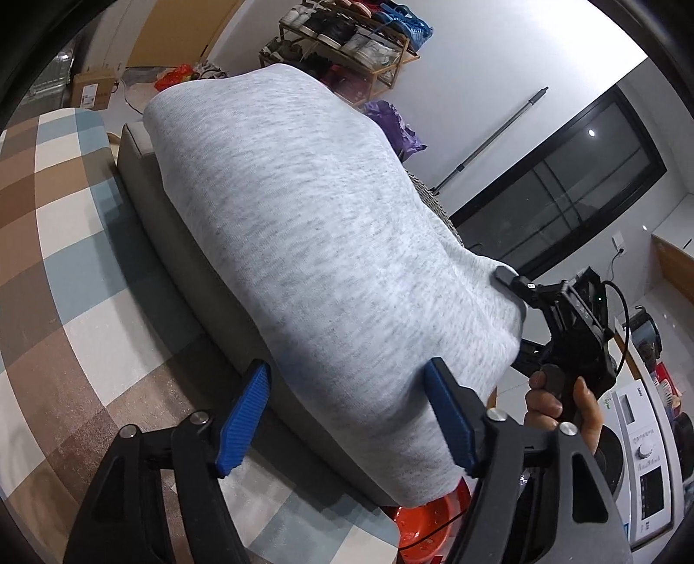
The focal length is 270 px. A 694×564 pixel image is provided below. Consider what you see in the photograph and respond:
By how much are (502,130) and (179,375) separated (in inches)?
52.67

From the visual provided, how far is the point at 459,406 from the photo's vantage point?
7.9cm

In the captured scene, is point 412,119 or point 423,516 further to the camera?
point 412,119

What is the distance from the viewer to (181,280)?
5.42 inches

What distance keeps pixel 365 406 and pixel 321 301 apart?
0.05 m

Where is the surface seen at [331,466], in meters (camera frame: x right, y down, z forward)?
(-0.010, 0.112, 0.148)

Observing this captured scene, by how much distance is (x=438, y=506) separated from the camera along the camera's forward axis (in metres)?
0.18

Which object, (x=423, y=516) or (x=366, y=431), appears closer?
(x=366, y=431)

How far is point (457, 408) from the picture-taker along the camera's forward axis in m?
0.08

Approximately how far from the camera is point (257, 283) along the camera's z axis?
4.00 inches

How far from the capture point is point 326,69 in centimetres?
89.4

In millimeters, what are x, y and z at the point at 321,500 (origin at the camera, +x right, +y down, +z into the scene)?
(-16, 131, 132)

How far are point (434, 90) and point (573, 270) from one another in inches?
57.12

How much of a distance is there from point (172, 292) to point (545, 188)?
1965 mm

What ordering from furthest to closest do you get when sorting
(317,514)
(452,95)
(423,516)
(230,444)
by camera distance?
(452,95) → (423,516) → (317,514) → (230,444)

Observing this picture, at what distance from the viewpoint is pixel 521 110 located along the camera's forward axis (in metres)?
0.79

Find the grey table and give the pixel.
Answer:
(173,243)

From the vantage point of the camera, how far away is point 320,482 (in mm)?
140
